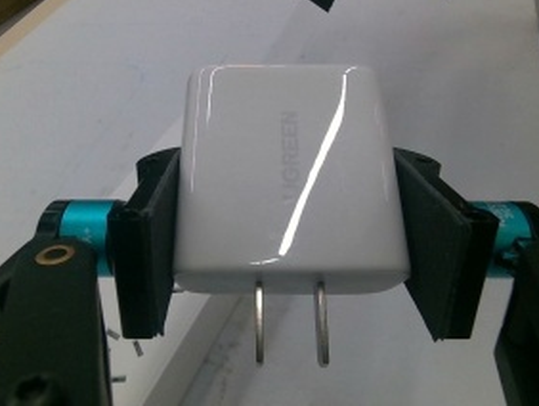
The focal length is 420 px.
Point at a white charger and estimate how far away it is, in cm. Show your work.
Location: (289, 228)
Edge pixels: (178, 215), (400, 215)
Apparent size = 400 - 178 = 222 px
True size ≈ 4.9 cm
Depth = focal length × true size / apparent size = 420 × 4.9 / 222 = 9.3 cm
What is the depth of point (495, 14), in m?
0.33
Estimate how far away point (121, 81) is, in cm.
36.7
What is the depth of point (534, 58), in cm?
28.5
